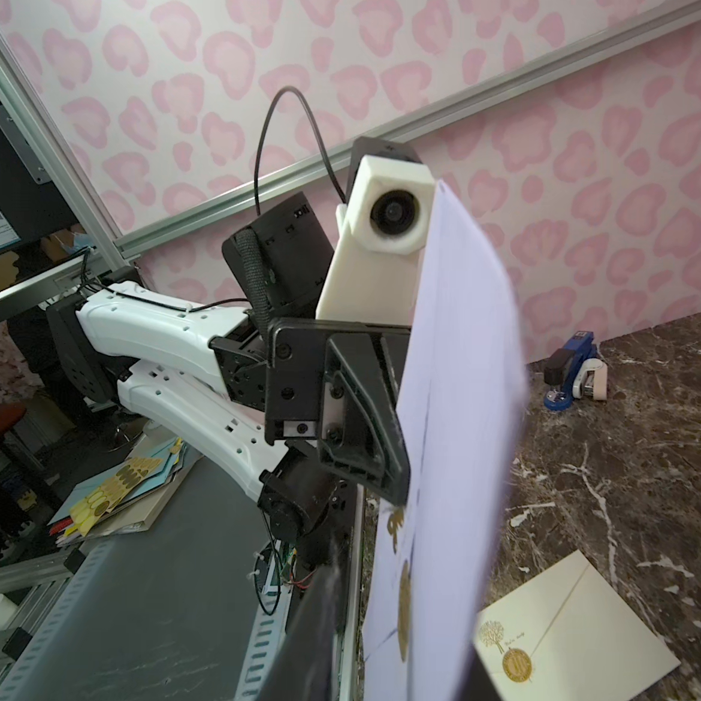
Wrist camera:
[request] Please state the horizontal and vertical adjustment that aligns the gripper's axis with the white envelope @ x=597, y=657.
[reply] Right by 0.191 m, down by 0.275 m.
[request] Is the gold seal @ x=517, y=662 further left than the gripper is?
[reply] No.
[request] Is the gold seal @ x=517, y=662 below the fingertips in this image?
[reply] Yes.
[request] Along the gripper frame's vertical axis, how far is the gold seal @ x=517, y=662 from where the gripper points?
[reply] Down by 0.297 m.
